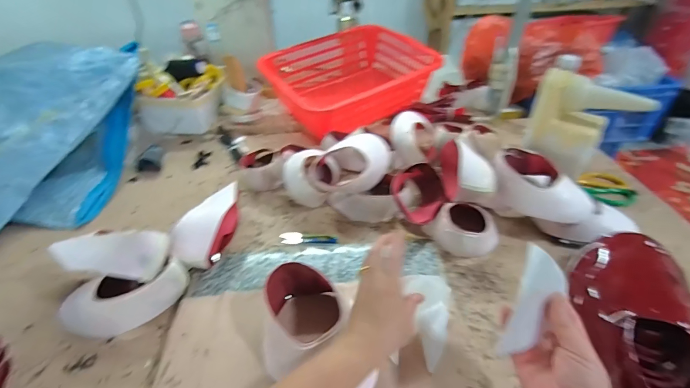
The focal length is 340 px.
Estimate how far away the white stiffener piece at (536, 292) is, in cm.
35.4
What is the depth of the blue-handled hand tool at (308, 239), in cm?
63.0
